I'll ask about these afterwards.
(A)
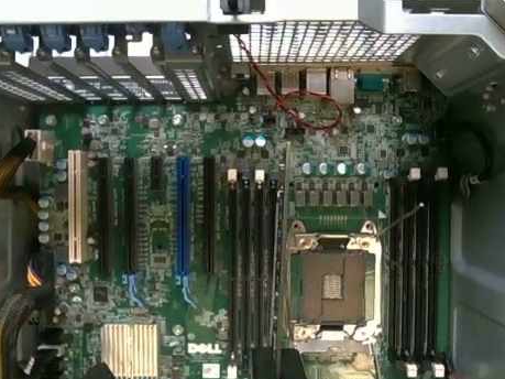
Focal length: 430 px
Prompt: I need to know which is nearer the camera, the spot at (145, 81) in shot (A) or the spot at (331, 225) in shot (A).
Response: the spot at (145, 81) in shot (A)

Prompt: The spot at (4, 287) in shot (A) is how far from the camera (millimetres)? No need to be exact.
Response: approximately 303 millimeters

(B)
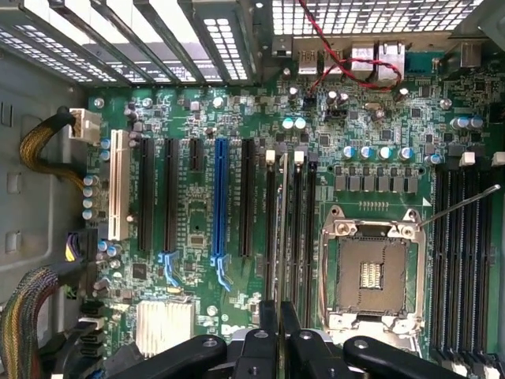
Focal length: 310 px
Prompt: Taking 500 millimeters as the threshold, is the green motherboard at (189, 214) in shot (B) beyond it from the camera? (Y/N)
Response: N

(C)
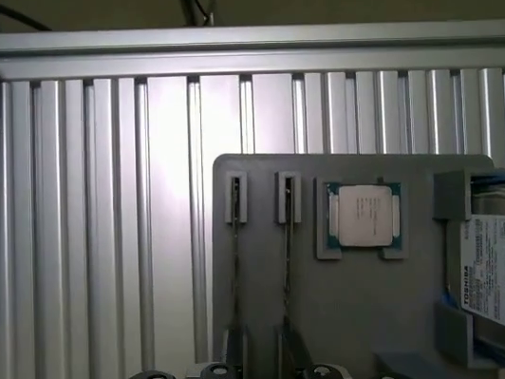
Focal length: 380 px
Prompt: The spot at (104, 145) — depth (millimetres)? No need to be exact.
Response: approximately 275 millimeters

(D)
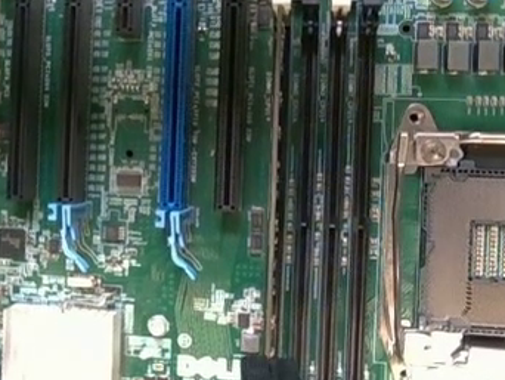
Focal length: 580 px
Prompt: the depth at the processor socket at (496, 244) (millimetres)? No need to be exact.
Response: approximately 213 millimeters

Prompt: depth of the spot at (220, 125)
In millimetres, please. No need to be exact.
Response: approximately 216 millimeters

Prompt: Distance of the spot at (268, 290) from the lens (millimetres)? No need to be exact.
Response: approximately 219 millimeters

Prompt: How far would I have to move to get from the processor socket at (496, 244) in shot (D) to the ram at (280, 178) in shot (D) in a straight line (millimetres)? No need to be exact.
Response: approximately 81 millimeters

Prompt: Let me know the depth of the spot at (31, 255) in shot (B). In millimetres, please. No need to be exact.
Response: approximately 215 millimeters

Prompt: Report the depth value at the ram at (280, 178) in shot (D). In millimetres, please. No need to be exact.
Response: approximately 217 millimeters

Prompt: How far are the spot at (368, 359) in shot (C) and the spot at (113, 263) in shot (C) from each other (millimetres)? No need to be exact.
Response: approximately 199 millimeters

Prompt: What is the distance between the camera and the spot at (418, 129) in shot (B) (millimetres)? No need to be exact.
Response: approximately 231 millimeters

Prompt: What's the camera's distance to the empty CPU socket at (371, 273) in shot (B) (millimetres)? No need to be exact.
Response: approximately 234 millimeters

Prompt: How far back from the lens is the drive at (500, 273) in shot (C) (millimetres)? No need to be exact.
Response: approximately 216 millimeters

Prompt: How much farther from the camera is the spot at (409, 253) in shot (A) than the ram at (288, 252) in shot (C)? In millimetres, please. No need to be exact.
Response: 81 millimeters

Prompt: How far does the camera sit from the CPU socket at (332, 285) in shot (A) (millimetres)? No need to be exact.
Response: approximately 340 millimeters

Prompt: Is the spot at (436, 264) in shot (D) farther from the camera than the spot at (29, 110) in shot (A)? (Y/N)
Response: N

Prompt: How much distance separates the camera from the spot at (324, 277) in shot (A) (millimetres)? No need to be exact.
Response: approximately 340 millimeters

